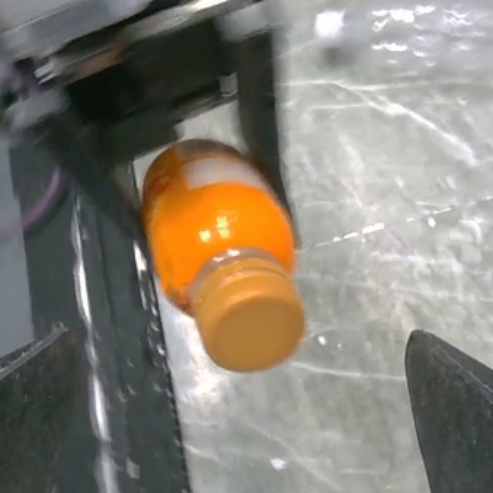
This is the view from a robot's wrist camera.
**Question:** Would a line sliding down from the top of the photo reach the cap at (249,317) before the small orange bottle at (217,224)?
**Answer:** no

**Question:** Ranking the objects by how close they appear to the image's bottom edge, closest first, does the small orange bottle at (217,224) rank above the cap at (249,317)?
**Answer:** no

